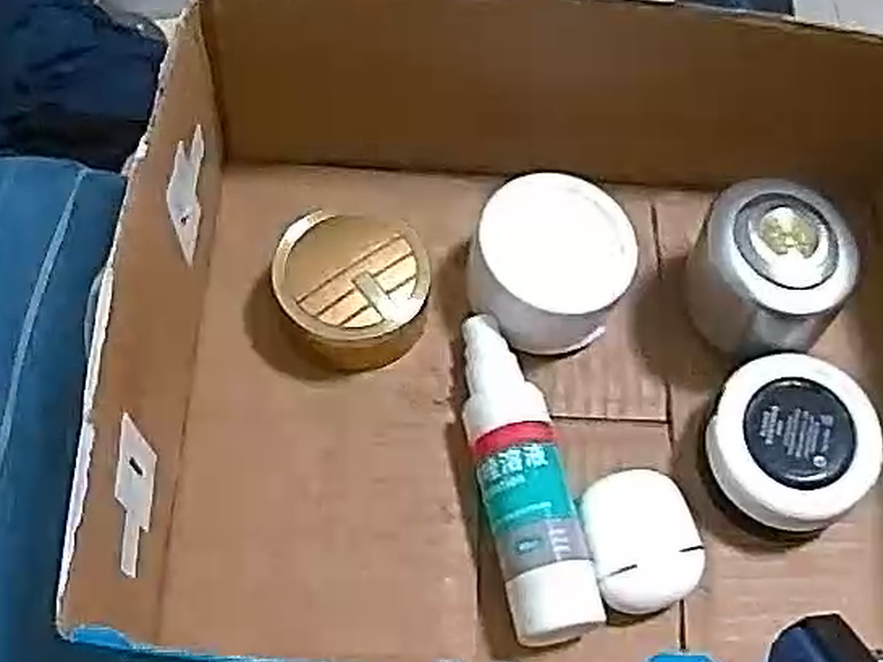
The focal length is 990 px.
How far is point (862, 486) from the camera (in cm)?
34.3
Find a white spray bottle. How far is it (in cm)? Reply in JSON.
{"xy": [523, 488], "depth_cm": 34.9}
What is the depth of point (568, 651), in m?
0.347
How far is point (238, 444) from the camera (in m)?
0.386
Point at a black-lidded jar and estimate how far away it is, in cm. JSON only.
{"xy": [794, 442], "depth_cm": 35.5}
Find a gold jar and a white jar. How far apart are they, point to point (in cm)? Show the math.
Gold jar: at (353, 293), depth ≈ 38.6 cm
White jar: at (555, 261), depth ≈ 38.4 cm
Difference in the image plane ≈ 8.0 cm
Depth difference = 38.6 − 38.4 = 0.2 cm
Straight-line distance = √(difference in the image plane² + depth difference²) = √(8.0² + 0.2²) = 8.0 cm
